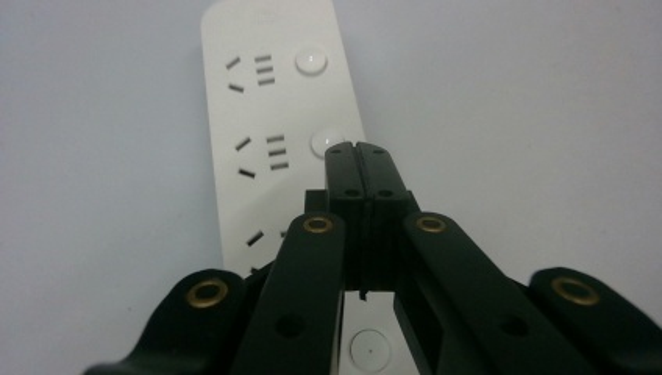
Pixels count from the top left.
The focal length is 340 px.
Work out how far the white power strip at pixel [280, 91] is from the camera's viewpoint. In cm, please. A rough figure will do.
16

